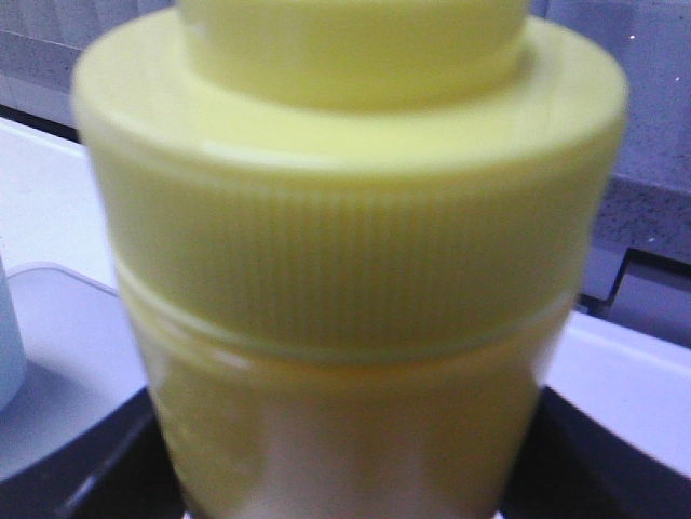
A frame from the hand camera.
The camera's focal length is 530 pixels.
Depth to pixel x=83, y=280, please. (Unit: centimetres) That's 29.2 centimetres.
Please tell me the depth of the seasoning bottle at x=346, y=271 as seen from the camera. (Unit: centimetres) 4.0 centimetres from the camera.
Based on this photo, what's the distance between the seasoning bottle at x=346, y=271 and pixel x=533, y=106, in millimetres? It's about 41 millimetres.
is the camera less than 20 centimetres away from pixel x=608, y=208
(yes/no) no
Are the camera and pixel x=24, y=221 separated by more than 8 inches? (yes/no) yes
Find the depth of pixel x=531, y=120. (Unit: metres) I'd say 0.061 metres.
